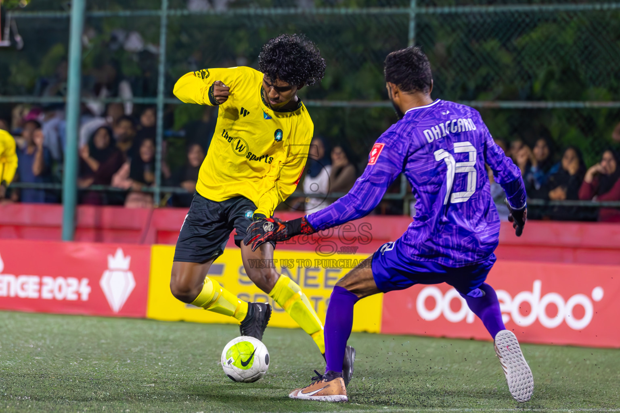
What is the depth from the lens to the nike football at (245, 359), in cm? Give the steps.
Opposite edges: (221, 359), (269, 359)
Real size across the line of sight ~ 30.4 cm
Size in pixels = 269 - 221 = 48 px
Focal length ~ 1460 px
Distance = focal length * real size / size in pixels = 1460 * 30.4 / 48 = 924.7 cm
